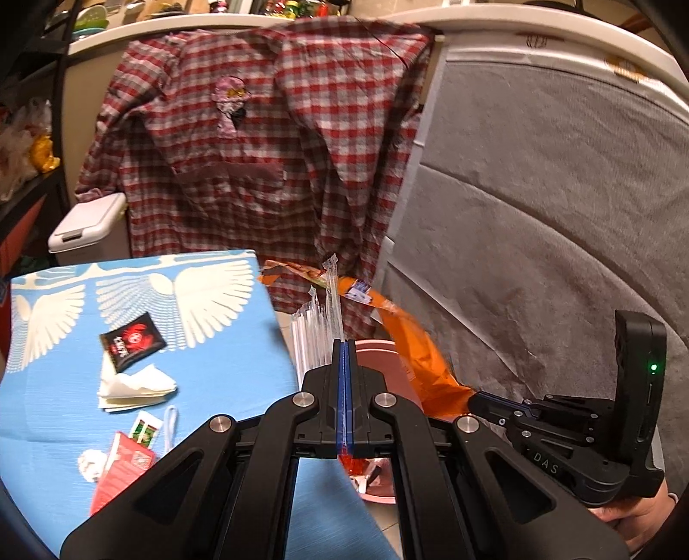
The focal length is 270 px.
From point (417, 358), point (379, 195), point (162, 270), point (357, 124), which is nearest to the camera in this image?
point (417, 358)

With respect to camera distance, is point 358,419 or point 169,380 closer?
point 358,419

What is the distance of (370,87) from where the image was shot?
1.218ft

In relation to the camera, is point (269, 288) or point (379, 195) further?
point (269, 288)

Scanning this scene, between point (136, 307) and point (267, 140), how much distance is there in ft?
1.40

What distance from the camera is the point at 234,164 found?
1.729ft

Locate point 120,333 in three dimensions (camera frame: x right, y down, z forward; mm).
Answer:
(-297, 70, 253)

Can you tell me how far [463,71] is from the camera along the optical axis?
0.918 feet

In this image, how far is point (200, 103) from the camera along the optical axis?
452 millimetres

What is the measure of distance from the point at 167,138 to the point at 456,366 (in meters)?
0.78

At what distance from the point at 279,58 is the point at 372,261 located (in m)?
0.48

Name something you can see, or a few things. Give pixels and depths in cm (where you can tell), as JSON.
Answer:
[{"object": "plaid shirt", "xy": [259, 151], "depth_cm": 51.5}, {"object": "black sachet", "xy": [131, 340], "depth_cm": 25.1}, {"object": "bin", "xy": [375, 349], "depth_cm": 40.7}, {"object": "clear plastic straw wrapper", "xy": [321, 323]}, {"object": "white tissue", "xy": [134, 386], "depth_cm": 18.1}, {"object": "orange bag", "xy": [418, 362], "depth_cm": 17.3}]

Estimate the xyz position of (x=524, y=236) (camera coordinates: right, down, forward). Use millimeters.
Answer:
(219, -54, 268)

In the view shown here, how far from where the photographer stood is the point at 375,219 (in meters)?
0.53

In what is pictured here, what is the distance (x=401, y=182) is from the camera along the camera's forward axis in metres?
0.46

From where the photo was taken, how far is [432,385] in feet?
0.57

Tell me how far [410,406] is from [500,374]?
32.5 centimetres

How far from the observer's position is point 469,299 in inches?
14.08
